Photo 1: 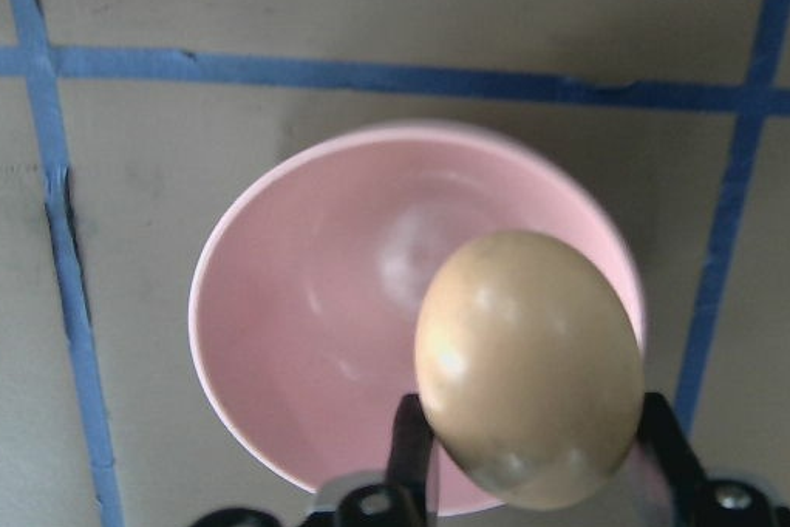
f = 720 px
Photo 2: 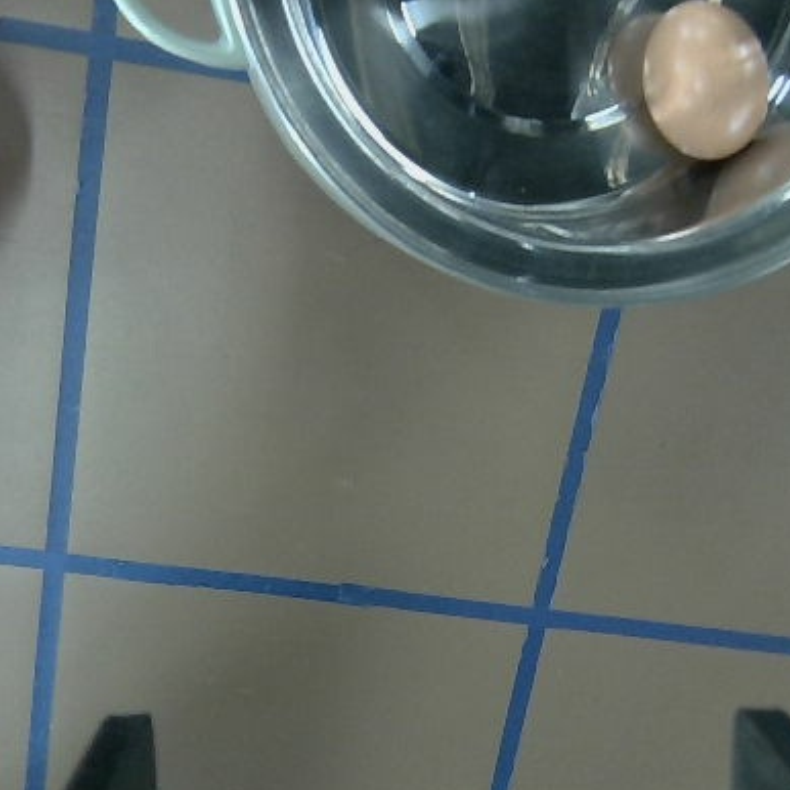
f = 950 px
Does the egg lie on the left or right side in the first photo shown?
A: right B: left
A

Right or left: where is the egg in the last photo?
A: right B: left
A

